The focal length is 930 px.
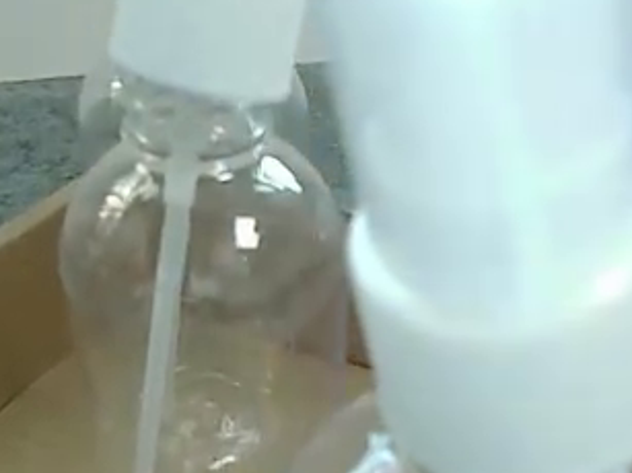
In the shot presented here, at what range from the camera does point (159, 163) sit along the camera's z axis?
12.5cm

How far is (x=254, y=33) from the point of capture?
4.52 inches

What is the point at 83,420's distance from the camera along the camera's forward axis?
21.9cm

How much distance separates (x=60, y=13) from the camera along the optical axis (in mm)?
375

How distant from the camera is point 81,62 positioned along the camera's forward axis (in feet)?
1.266

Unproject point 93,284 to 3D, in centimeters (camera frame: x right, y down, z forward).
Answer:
(-3.2, 0.7, 13.5)

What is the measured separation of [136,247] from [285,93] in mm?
30

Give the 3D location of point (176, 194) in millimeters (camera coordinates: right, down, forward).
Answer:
(-19, -6, 126)

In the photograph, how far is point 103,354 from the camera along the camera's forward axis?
0.143 m

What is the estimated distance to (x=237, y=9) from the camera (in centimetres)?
11.3

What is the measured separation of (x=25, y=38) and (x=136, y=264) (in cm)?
27.2

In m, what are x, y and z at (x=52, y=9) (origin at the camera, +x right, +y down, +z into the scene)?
(-0.101, -0.086, 0.373)

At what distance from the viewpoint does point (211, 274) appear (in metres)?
0.132

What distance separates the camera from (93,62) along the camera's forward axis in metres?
0.387
